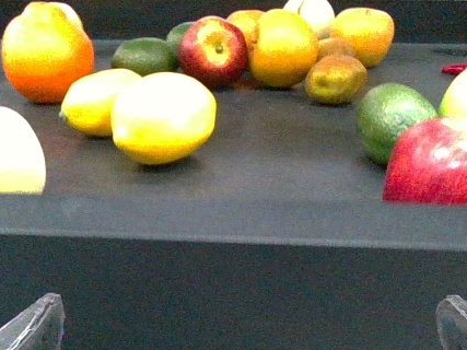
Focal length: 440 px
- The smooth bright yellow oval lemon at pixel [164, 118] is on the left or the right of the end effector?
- The smooth bright yellow oval lemon at pixel [164, 118]? left.
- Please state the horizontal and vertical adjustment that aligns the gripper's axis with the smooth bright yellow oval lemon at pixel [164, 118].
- To center the smooth bright yellow oval lemon at pixel [164, 118] on the tool axis, the gripper moves 4.2 cm left and 2.8 cm down.
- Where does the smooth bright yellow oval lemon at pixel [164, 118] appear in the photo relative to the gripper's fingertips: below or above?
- In the photo, the smooth bright yellow oval lemon at pixel [164, 118] is above the gripper's fingertips.
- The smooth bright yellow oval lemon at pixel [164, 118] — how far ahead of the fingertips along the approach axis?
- Approximately 22.7 cm.
